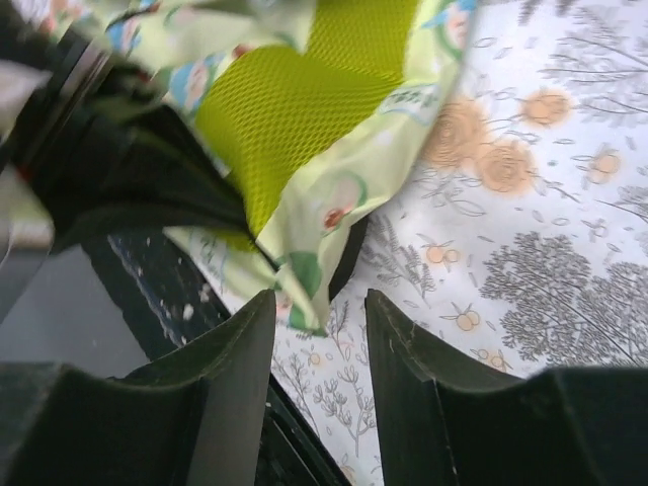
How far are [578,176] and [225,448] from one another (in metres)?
0.231

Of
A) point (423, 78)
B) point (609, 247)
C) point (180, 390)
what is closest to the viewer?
point (180, 390)

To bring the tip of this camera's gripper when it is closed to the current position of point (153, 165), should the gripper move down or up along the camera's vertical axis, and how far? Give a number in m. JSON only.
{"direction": "up", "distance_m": 0.051}

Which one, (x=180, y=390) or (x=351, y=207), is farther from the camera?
(x=351, y=207)

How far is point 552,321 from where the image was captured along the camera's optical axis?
0.762ft

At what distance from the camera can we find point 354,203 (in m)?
0.226

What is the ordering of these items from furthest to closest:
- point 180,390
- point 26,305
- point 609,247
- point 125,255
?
point 26,305 > point 125,255 > point 609,247 > point 180,390

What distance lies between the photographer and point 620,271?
0.214 meters

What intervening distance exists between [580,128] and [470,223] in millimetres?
79

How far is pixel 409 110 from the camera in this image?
9.08 inches

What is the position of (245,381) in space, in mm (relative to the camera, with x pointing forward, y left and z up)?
(93, 18, -31)

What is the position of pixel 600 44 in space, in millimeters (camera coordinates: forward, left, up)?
(212, -149, 109)

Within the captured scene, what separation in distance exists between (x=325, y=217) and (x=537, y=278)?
0.131m

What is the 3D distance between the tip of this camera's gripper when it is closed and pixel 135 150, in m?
0.083

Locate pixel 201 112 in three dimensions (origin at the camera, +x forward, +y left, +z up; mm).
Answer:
(234, 72, 79)

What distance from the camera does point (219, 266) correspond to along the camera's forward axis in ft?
0.743

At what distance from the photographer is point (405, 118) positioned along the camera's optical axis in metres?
0.228

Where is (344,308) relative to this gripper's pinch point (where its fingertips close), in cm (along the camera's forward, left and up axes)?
(15.3, -1.7, -2.7)

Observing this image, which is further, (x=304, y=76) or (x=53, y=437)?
(x=304, y=76)

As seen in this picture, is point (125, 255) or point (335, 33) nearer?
point (335, 33)

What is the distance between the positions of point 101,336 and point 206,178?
383 millimetres

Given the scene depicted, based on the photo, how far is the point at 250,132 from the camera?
8.67 inches

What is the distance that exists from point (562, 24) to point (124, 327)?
1.571 feet

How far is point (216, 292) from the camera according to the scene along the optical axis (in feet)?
1.233

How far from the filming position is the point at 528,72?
0.753ft

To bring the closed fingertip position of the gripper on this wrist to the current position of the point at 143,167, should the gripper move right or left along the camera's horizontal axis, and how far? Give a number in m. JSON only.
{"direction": "left", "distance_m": 0.066}
